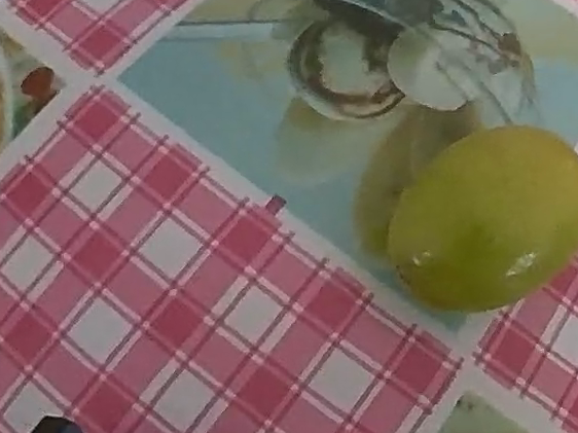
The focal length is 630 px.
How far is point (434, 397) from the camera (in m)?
0.14
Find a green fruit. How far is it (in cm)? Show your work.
Position in the image: (491, 219)
Edges: (446, 146), (532, 292)
Size in the image = sqrt((532 - 446)^2 + (292 - 146)^2) = 169 px
Real size ≈ 3.7 cm
Distance = focal length * real size / size in the image = 630 * 3.7 / 169 = 13.8 cm
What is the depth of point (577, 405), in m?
0.15
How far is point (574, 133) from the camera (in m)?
0.17
